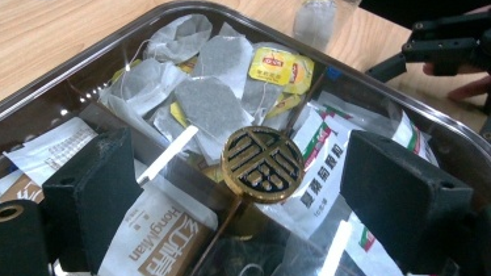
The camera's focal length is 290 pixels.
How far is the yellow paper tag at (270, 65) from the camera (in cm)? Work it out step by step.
Actual size ≈ 2.8 cm
Endpoints: (252, 61), (291, 70)
Size in the image = √((291 - 252)² + (70 - 61)²) = 40 px
Distance = focal length · actual size / size in the image = 290 · 2.8 / 40 = 20.3 cm
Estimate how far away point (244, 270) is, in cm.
13.5
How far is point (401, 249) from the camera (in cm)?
7.3
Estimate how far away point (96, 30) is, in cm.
28.1
